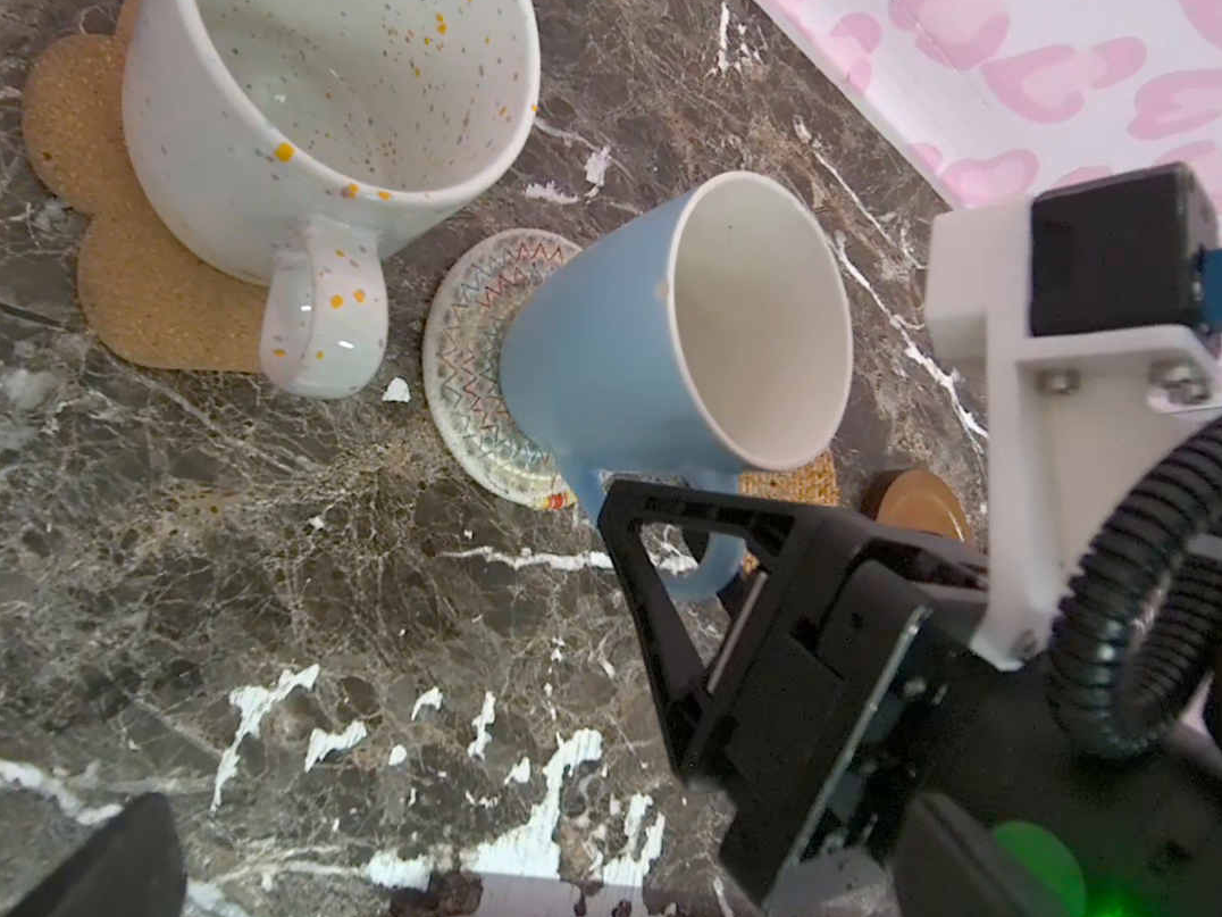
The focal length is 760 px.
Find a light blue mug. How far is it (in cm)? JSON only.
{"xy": [678, 348], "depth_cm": 20.0}
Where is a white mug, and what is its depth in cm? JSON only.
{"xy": [329, 82], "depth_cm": 25.6}
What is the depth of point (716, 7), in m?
0.413
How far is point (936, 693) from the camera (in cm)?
14.4
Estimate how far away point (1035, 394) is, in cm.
15.0
